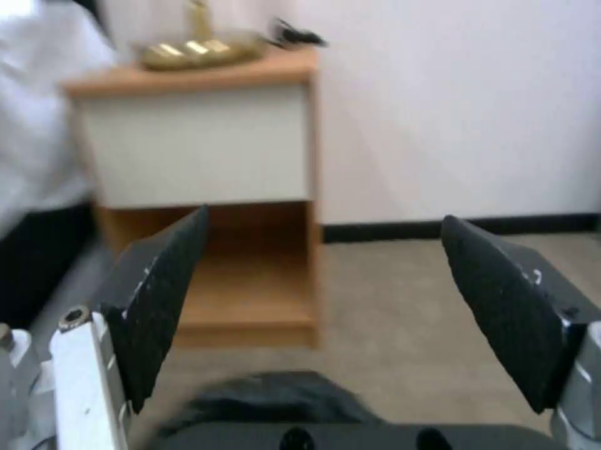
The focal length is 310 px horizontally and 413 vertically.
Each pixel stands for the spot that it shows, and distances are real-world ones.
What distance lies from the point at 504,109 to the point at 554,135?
164 millimetres

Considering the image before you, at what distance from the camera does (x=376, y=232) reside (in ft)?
3.066

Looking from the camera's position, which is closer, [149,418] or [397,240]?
[149,418]

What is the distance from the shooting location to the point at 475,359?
0.623 meters

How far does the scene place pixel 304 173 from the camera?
1.665 ft

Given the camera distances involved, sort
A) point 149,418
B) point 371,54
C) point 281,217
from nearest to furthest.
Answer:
point 149,418
point 371,54
point 281,217

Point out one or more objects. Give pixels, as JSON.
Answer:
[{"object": "black bag", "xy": [275, 396]}]

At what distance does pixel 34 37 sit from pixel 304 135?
19.51 inches

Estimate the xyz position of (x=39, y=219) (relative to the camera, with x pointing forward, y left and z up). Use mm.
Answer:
(525, 454, 6)

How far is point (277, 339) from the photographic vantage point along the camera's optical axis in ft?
2.188

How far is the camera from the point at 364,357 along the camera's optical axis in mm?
641

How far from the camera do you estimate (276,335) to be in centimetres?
66.8

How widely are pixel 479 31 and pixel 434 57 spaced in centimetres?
10.6

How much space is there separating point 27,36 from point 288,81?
1.524 feet

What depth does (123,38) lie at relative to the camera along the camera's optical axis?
723 mm

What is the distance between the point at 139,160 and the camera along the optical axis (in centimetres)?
48.7

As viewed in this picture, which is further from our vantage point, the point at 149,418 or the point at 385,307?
the point at 385,307

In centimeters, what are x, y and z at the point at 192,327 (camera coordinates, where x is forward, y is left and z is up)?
(65.1, 23.0, -16.4)
